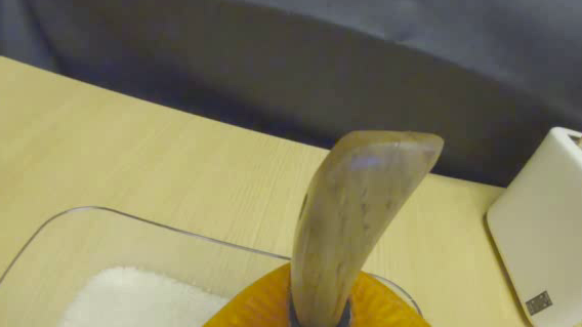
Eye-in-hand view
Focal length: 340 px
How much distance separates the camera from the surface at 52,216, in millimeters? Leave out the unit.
242
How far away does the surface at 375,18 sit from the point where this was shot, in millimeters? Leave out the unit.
293
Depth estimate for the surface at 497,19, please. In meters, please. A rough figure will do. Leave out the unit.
0.25
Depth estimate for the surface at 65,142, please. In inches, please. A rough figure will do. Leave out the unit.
13
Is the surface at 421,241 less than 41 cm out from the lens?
Yep.
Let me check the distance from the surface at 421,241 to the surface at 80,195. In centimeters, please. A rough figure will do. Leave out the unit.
33
